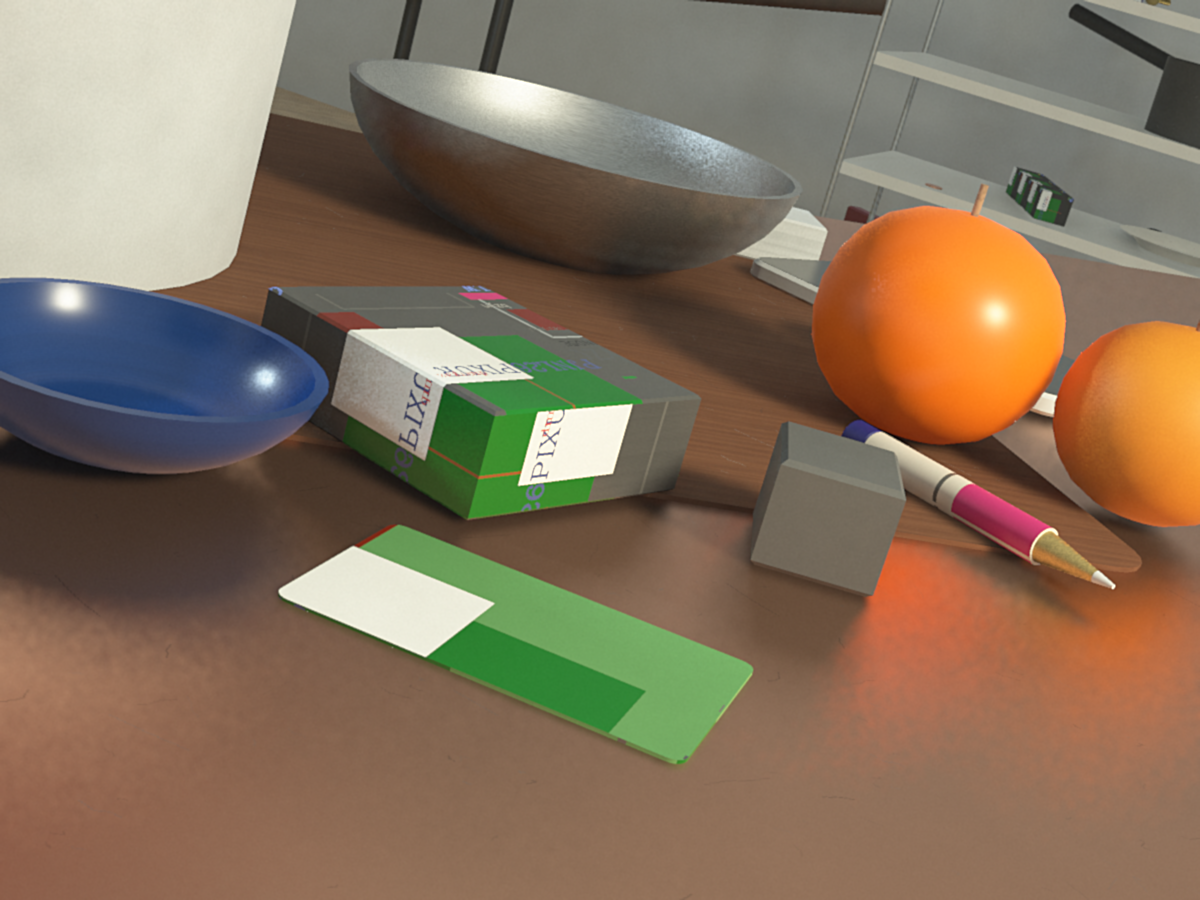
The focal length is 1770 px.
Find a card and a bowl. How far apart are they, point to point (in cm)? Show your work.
Card: pixel (526, 639), depth: about 35.2 cm
Bowl: pixel (561, 191), depth: about 61.2 cm
Difference across the image: about 12.7 cm
Depth difference = 61.2 - 35.2 = 26.0 cm
Straight-line distance = sqrt(difference across the image^2 + depth difference^2) = sqrt(12.7^2 + 26.0^2) = 28.9 cm
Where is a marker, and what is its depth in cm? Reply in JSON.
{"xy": [979, 508], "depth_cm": 49.1}
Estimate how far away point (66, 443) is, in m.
0.355
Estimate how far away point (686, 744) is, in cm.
32.8
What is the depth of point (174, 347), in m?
0.422
